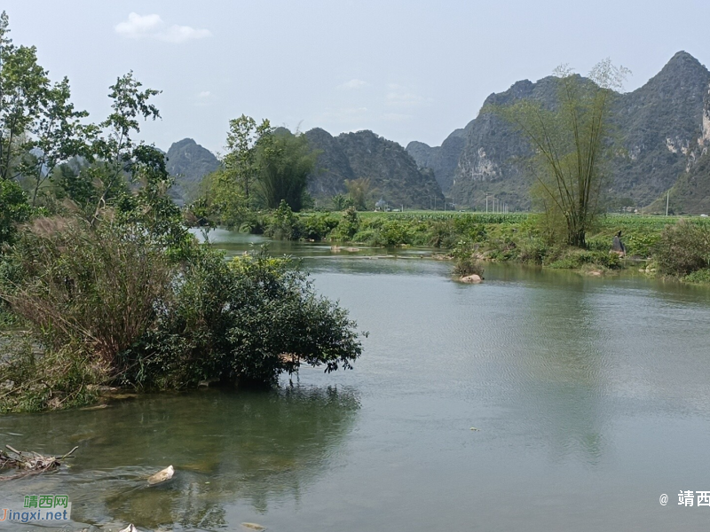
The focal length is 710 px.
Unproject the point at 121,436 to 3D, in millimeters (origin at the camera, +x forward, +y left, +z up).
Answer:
(6489, 2136, -1560)

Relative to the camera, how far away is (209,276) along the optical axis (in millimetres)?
8036

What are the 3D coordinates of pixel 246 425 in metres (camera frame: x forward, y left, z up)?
(6.94, 1.06, -1.56)

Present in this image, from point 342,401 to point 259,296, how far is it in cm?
153

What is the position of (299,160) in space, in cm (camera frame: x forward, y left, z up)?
(5245, 411, 780)

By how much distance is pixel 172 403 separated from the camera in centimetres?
752

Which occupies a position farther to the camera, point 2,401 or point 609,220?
point 609,220

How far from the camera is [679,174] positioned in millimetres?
76741

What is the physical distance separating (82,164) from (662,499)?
1861 cm

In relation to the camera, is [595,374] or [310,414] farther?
[595,374]

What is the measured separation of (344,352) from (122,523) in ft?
12.5

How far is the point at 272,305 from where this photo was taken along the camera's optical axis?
791 centimetres

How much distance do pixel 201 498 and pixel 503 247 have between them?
23634mm

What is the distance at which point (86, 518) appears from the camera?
4780 millimetres

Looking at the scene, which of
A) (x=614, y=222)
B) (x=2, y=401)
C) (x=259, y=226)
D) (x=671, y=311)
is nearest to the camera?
(x=2, y=401)

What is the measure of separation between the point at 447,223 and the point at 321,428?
29298 mm

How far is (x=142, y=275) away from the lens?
25.8 feet

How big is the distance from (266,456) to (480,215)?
4396 centimetres

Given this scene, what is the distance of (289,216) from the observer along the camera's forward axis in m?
42.1

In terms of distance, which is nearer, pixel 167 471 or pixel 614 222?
pixel 167 471

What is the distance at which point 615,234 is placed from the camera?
2808cm

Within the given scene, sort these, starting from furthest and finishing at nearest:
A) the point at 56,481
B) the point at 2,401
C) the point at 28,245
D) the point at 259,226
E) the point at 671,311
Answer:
the point at 259,226 → the point at 671,311 → the point at 28,245 → the point at 2,401 → the point at 56,481

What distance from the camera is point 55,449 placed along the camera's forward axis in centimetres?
608
